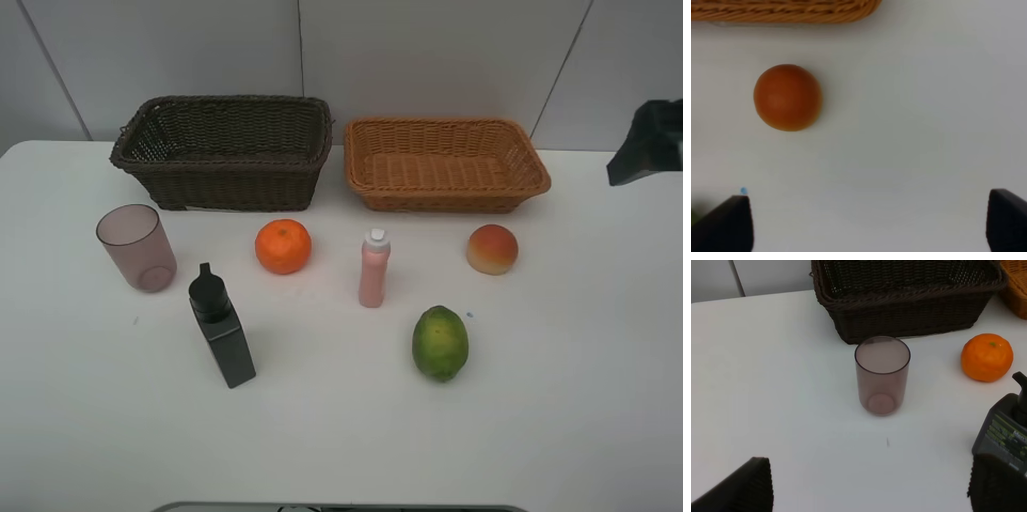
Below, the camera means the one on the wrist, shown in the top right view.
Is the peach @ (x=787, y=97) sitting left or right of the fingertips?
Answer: left
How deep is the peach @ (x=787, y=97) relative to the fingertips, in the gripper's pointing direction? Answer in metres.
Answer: 0.183
